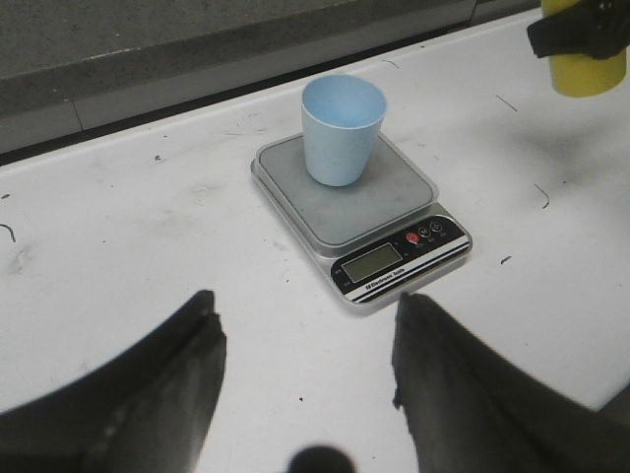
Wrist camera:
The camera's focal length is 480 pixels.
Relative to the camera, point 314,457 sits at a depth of thirteen inches.
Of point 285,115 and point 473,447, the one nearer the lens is point 473,447.
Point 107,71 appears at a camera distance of nineteen inches.
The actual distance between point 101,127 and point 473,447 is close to twenty-two inches.
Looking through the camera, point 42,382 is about fourteen inches away.
